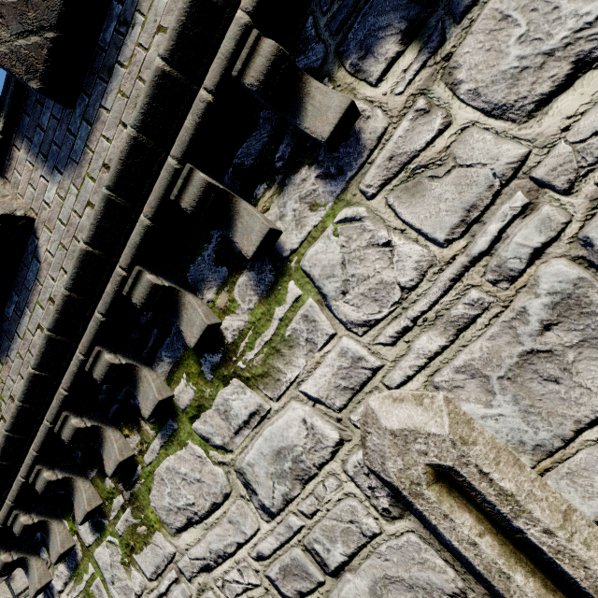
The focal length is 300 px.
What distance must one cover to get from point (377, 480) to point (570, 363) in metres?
1.49

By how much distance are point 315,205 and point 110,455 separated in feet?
11.3

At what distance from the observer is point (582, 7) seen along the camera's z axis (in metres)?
1.60

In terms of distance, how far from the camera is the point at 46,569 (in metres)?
4.33

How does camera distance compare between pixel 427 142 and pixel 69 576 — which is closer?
pixel 427 142

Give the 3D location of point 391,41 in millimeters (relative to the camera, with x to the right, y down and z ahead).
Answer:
(615, -1719, 1997)

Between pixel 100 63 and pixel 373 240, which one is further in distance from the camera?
pixel 100 63

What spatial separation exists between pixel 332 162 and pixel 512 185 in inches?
45.9

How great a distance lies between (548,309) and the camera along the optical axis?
5.74 feet

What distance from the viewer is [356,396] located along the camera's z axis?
2264 mm

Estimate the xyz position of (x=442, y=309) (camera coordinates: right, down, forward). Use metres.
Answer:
(0.95, 0.07, 1.98)

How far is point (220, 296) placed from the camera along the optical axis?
8.95 feet

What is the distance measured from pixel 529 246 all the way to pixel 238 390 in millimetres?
2415

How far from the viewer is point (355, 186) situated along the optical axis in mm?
2158

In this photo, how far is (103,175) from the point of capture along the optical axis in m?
2.56

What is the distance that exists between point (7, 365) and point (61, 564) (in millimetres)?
3031

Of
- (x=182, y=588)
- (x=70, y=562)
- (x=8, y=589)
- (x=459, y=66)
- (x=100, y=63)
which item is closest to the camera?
(x=459, y=66)

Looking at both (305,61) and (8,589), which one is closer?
(305,61)

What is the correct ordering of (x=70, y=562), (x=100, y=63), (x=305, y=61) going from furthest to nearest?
(x=70, y=562) > (x=100, y=63) > (x=305, y=61)

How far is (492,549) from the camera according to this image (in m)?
1.85

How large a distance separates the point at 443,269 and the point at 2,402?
16.4ft

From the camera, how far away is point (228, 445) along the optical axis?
110 inches

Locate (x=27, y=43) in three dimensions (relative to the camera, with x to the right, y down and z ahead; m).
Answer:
(-2.10, -1.98, 2.31)
